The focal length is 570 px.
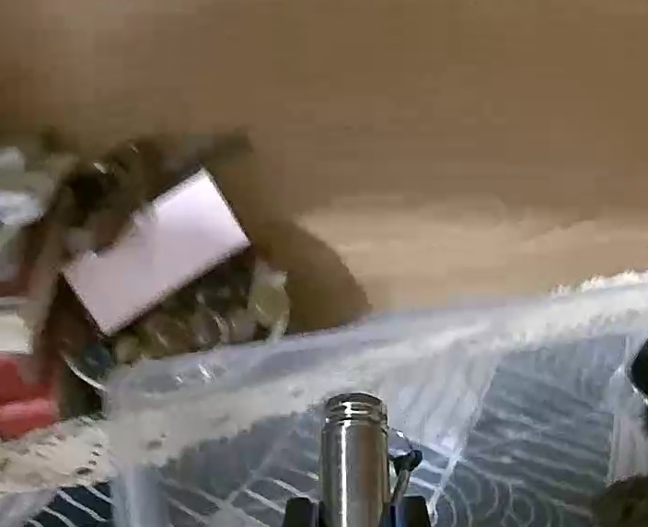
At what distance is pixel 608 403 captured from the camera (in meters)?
0.27

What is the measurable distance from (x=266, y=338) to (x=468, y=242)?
15.4 centimetres

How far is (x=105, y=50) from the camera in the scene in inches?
9.33

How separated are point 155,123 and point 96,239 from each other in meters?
0.09

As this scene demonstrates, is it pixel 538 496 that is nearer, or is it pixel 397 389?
pixel 538 496

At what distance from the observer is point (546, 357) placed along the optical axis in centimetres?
29.0

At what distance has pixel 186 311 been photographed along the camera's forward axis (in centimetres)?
23.4

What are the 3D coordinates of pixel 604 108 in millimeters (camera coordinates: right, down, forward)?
(166, -101, 305)

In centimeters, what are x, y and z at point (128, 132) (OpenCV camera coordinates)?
(-9.5, -6.7, 26.1)

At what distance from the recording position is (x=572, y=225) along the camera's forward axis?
1.144ft

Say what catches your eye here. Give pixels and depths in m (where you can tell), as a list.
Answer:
- cardboard wall [452,83]: 0.283 m
- clear plastic box [213,405]

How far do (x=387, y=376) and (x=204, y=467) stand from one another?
0.09m

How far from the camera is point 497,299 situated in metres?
0.37

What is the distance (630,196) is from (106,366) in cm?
33.5

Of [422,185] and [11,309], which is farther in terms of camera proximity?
[422,185]

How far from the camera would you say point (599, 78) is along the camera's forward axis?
0.965ft

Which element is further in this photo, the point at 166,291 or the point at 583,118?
the point at 583,118

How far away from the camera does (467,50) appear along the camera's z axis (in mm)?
274
